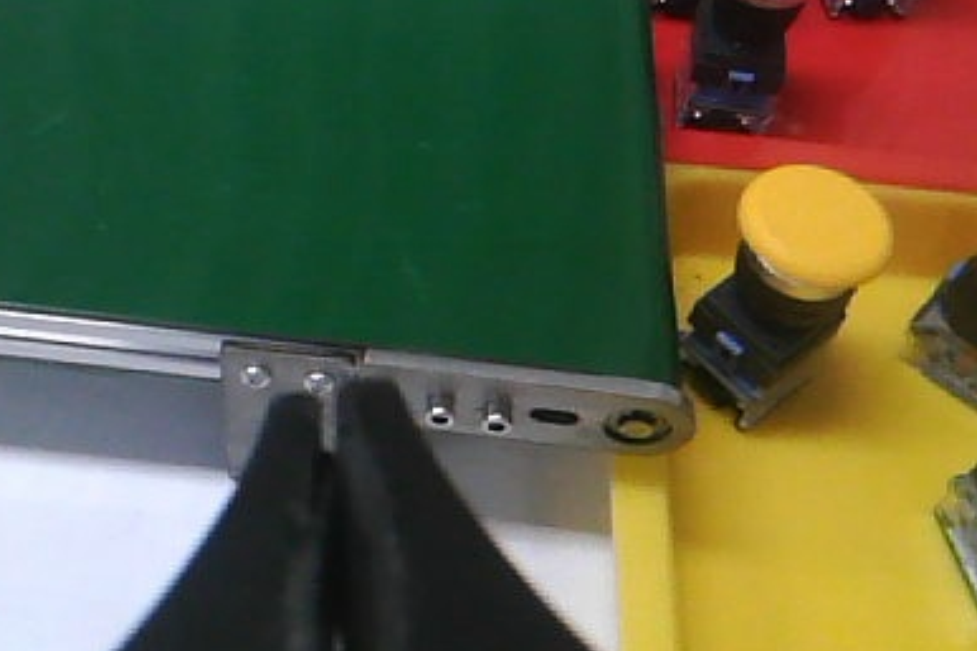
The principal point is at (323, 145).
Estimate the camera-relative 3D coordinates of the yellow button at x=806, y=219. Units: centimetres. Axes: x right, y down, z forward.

(12.1, 1.8, 31.5)

